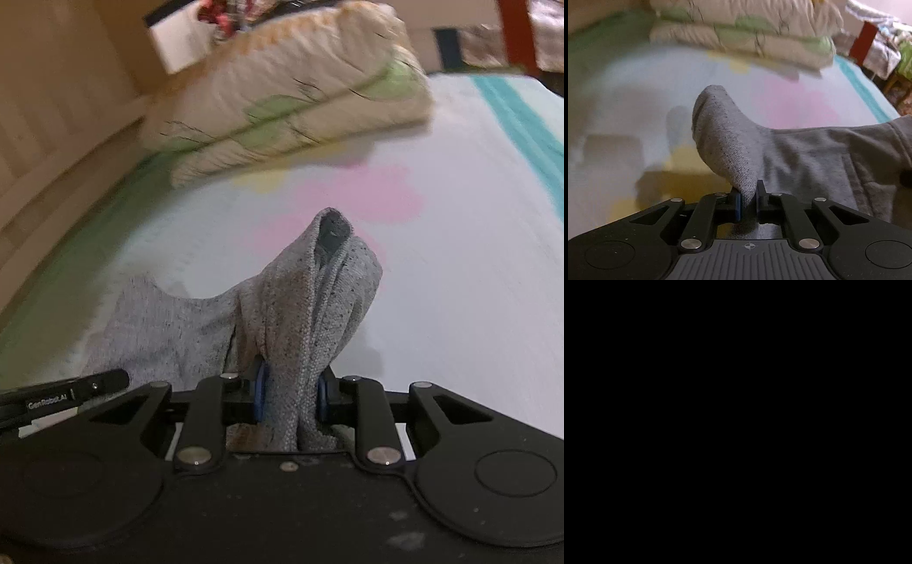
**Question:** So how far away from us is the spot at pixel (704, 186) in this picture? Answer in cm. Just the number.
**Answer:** 23.5

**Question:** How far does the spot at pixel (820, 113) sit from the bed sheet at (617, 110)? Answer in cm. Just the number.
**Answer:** 41.7

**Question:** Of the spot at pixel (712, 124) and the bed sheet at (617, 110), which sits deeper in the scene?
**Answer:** bed sheet at (617, 110)

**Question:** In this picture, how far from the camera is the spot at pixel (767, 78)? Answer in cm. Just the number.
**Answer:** 49.6

